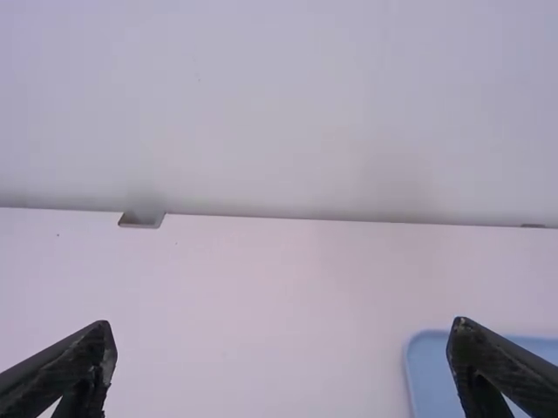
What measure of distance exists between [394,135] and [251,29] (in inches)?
8.26

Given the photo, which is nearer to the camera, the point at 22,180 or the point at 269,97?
the point at 269,97

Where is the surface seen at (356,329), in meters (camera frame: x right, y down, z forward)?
(0.083, 0.128, 0.374)

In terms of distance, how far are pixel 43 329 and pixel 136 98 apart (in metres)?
0.290

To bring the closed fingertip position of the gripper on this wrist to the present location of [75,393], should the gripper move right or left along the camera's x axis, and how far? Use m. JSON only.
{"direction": "left", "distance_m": 0.050}

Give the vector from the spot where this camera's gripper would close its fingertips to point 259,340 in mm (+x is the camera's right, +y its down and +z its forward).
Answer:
(-23, 103, 273)

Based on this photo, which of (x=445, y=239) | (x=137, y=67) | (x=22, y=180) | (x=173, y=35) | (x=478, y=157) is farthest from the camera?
(x=22, y=180)

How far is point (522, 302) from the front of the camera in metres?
0.394

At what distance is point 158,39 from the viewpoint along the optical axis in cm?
37.2

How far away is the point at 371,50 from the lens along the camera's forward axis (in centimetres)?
36.3

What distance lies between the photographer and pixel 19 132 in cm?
46.7

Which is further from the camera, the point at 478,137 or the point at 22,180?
the point at 22,180

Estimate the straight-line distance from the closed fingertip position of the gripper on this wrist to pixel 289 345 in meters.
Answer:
0.288

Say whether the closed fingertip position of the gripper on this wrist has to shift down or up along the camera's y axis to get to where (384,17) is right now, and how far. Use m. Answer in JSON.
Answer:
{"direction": "up", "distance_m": 0.232}

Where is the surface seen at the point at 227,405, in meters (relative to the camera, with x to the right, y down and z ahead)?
(-0.049, 0.182, 0.320)

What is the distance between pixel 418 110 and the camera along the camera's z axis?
1.321ft

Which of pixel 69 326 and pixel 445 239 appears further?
pixel 445 239

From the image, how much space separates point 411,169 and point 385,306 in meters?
0.186

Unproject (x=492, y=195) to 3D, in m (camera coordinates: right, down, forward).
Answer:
(0.297, -0.025, 0.475)

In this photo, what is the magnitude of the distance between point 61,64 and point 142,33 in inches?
4.46

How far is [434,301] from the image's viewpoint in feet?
1.302

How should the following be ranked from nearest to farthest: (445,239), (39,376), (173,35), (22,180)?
(39,376)
(173,35)
(445,239)
(22,180)

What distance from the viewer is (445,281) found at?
417 millimetres

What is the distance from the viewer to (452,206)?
1.620 ft

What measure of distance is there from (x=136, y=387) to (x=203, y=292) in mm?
121

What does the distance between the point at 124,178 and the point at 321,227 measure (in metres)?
0.300

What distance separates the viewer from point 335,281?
421mm
